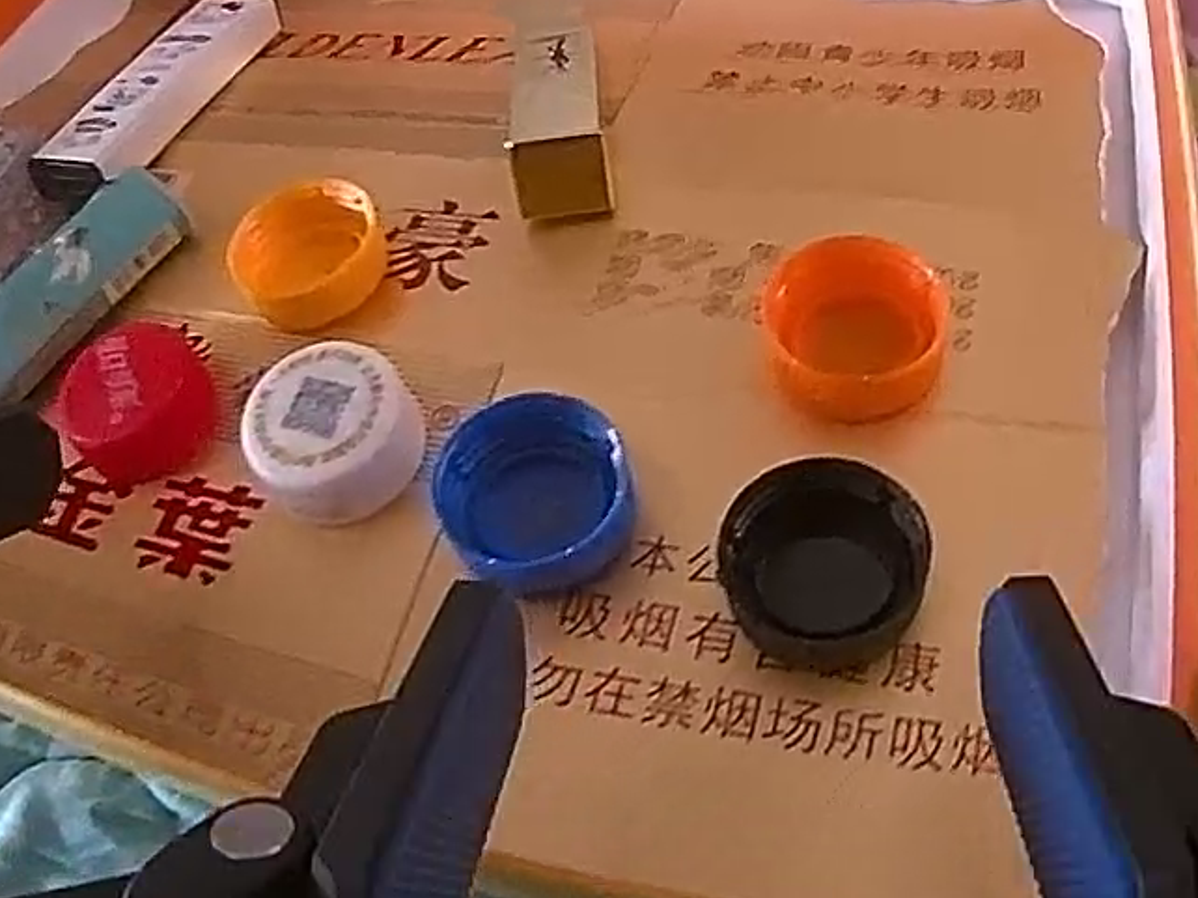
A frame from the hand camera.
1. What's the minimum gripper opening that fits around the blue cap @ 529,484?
1.2 inches.
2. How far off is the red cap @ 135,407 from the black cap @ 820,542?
4.8 inches.
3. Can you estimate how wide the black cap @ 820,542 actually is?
1.2 inches.
